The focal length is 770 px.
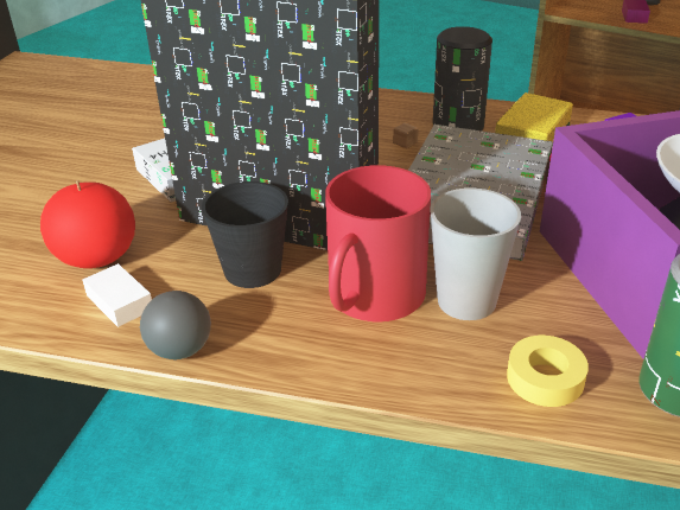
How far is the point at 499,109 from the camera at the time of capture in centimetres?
102.6

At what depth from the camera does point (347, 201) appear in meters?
0.703

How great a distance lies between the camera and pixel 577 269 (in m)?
0.727

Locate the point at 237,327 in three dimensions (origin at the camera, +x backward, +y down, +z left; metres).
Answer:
(-0.686, 0.064, 0.089)

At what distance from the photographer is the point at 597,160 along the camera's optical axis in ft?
2.201

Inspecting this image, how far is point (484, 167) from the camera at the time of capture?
0.850m

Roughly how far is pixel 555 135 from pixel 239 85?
29.9 centimetres

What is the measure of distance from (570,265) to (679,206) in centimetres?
11.7

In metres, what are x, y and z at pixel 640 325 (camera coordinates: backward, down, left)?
(-0.635, 0.059, -0.252)

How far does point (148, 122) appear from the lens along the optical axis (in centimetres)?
101.1

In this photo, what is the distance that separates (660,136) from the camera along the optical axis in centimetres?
74.5

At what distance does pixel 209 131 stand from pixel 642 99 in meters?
1.481

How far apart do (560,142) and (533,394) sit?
25.3 cm

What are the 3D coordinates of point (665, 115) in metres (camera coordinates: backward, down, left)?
(-0.740, -0.137, -0.318)

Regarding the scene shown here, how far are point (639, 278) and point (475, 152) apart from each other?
0.303m

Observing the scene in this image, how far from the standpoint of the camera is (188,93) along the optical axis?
2.383 ft

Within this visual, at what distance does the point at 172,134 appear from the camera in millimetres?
761
